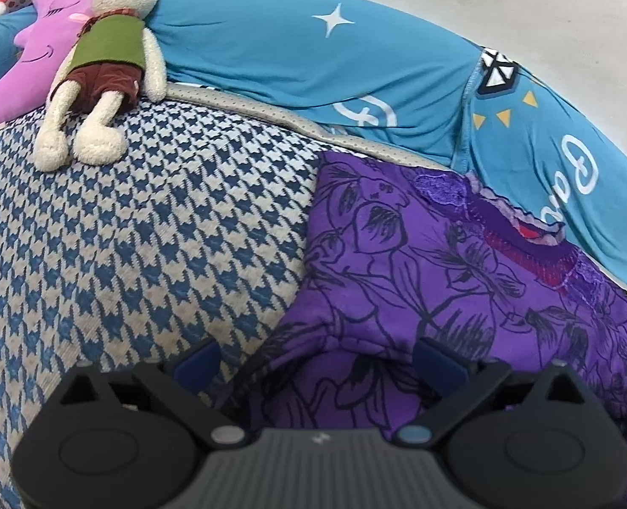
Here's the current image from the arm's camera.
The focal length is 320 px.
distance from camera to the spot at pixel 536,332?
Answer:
0.179 m.
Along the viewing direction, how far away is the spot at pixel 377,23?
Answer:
0.295 m.
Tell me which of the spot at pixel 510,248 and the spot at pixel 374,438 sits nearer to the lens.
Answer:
The spot at pixel 374,438.
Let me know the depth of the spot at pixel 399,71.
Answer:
0.311 m.
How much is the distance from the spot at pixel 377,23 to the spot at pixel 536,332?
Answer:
0.358 m.
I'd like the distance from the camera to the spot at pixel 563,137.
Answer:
0.287 m.
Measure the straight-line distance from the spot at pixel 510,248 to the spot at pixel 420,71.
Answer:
0.219 m.
